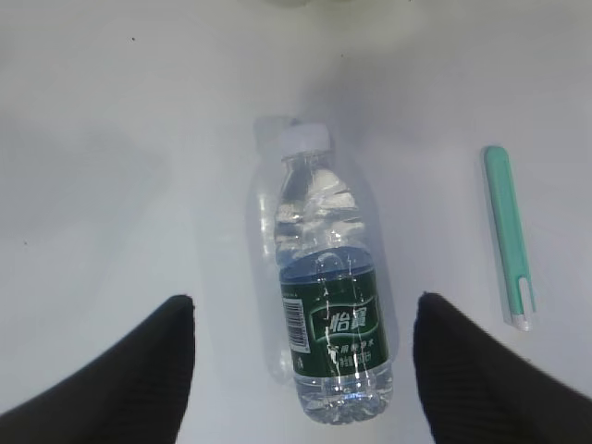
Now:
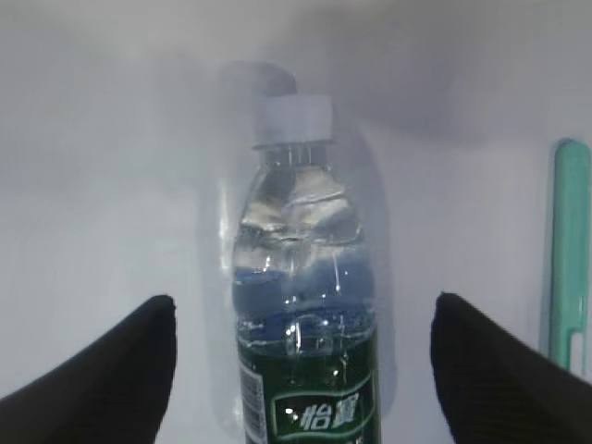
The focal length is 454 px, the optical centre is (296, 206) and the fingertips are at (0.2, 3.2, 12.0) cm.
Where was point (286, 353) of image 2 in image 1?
[315, 281]
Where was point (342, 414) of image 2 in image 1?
[357, 320]
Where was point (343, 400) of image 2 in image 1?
[356, 309]
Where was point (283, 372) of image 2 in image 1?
[315, 294]
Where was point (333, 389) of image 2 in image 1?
[348, 302]
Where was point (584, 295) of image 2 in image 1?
[522, 250]
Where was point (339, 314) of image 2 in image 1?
[347, 254]
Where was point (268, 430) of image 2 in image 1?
[309, 337]
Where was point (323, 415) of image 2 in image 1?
[344, 320]
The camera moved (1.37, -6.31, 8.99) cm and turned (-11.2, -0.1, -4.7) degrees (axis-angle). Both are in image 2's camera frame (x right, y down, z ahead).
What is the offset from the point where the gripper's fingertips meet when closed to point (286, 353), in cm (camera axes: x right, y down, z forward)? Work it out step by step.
Same point in image 1: (315, 281)
Lens distortion: small
Corrected for the turn = (315, 281) rotated by (11.2, 0.1, 4.7) degrees = (313, 193)
Disparity in y = 193 - 353 = -160 px
Pixels from centre = 193 - 206 = -13 px
Depth = (focal length × move down - pixels from centre × move ahead) / disparity = (454 × (-6.31) - (-13) × 8.99) / (-160) = (-2864.74 - (-116.87)) / (-160) = -2747.87 / (-160) = 17.2 cm
Right of the camera = (x - centre x) × depth / focal length = (286 - 296) × 17.2 / 454 = -0.4 cm
Down from the camera = (y - centre y) × depth / focal length = (353 - 206) × 17.2 / 454 = 5.6 cm
From the fingertips = (right, down, depth) - fingertips = (-0.4, 5.6, 17.2) - (0.2, 3.2, 12.0) = (-0.6, 2.4, 5.2) cm
Between the fingers? no
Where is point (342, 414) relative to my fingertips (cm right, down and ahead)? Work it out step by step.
Same point in image 1: (357, 320)
Lens distortion: small
Corrected for the turn = (357, 320) rotated by (11.2, 0.1, 4.7) degrees = (350, 234)
Disparity in y = 234 - 414 = -180 px
Pixels from centre = 234 - 206 = 28 px
Depth = (focal length × move down - pixels from centre × move ahead) / disparity = (454 × (-6.31) - 28 × 8.99) / (-180) = (-2864.74 - 251.72) / (-180) = -3116.46 / (-180) = 17.3 cm
Right of the camera = (x - centre x) × depth / focal length = (342 - 296) × 17.3 / 454 = 1.8 cm
Down from the camera = (y - centre y) × depth / focal length = (414 - 206) × 17.3 / 454 = 7.9 cm
From the fingertips = (right, down, depth) - fingertips = (1.8, 7.9, 17.3) - (0.2, 3.2, 12.0) = (1.6, 4.7, 5.3) cm
Between the fingers? no
